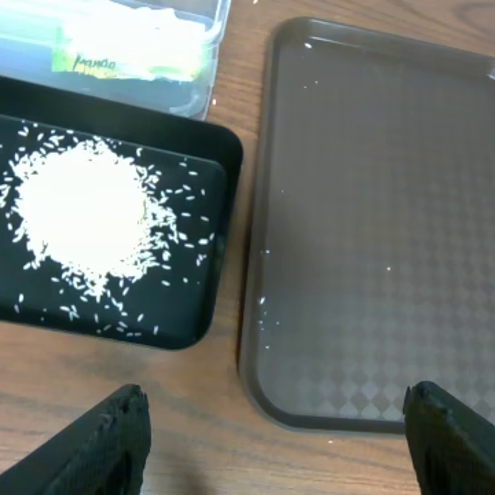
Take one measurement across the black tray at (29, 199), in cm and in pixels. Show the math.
Physical size ≈ 18.4 cm
Edge pixels: (7, 319), (50, 88)
Size in the image = √((50 - 7)² + (319 - 88)²) = 235 px
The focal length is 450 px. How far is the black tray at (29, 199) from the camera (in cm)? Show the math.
Depth = focal length · physical size / size in the image = 450 · 18.4 / 235 = 35.2 cm
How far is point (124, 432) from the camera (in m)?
0.085
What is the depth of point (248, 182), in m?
0.398
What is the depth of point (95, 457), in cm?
7.1
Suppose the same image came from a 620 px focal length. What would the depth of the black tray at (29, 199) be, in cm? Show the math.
Depth = focal length · physical size / size in the image = 620 · 18.4 / 235 = 48.5 cm
